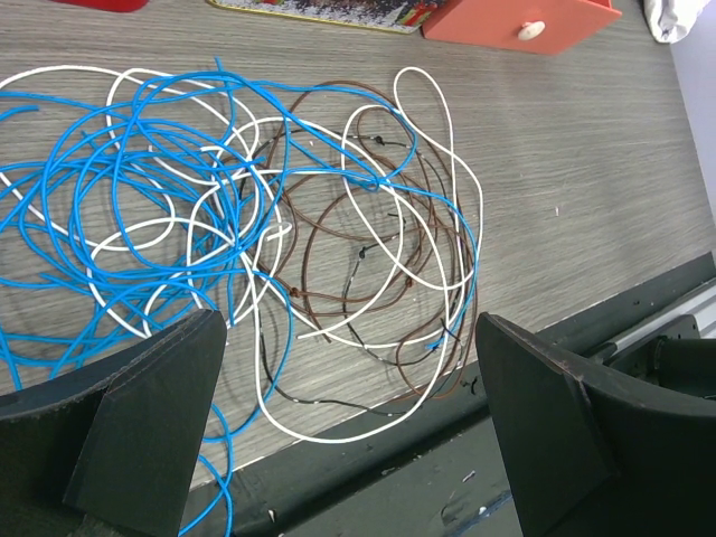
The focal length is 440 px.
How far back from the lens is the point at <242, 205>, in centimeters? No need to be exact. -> 24 centimeters
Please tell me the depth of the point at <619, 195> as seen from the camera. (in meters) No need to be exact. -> 0.47 meters
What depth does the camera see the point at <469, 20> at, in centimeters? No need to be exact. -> 33 centimeters
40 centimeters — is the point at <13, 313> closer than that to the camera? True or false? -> true
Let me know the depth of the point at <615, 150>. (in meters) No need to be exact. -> 0.48 meters
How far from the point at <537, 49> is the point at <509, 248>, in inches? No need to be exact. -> 8 inches
